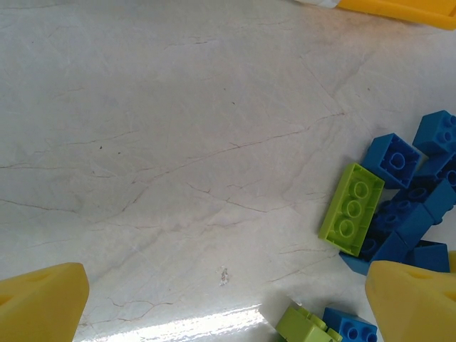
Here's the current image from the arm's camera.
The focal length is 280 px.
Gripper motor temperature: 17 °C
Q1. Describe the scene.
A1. Blue and lime green toy bricks lie in a loose group toward the right side of a pale, veined surface. Two yellow gripper fingers reach in from the lower left and right edges. Part of an orange-yellow object shows at the top right.

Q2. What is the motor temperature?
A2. 17 °C

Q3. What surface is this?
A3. A pale, marble-look surface

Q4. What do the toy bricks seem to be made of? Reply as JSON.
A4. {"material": "plastic"}

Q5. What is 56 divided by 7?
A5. 8

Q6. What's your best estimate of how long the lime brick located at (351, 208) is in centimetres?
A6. 6.3 cm

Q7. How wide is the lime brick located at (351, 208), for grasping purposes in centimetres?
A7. 3.3 cm

